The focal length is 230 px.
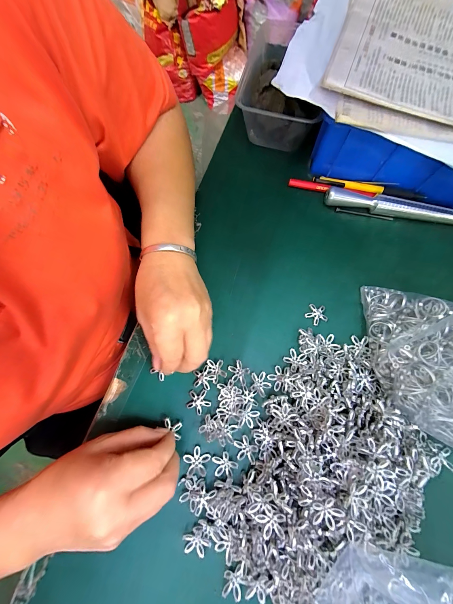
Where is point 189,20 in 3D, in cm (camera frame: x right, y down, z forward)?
(-18.3, -139.1, 114.4)

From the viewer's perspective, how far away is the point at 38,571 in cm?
21.1

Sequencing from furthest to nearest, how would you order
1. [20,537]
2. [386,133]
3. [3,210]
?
1. [386,133]
2. [20,537]
3. [3,210]

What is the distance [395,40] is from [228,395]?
1.355 feet

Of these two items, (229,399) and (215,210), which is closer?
(229,399)

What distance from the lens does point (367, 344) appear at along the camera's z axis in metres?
0.250

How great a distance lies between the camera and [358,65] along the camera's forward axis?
228 mm

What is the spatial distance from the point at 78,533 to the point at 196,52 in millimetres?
1824

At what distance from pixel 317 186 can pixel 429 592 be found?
1.259 feet

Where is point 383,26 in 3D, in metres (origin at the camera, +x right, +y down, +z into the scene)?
(0.168, -0.295, 0.248)

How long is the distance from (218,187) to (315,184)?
0.129 meters

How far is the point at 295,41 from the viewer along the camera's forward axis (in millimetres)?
255

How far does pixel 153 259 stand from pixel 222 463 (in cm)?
21.2

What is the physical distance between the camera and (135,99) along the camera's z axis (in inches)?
7.87

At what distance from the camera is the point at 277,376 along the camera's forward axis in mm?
253

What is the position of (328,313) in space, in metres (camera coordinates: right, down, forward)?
(0.120, 0.014, 0.274)

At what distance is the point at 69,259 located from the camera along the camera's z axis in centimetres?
18.0

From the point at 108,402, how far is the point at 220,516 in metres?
0.156

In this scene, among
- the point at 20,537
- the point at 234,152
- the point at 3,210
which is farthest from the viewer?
the point at 234,152

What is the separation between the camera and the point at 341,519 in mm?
189

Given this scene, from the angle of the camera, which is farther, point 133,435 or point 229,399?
point 229,399

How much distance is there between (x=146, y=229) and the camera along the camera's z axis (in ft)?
0.721
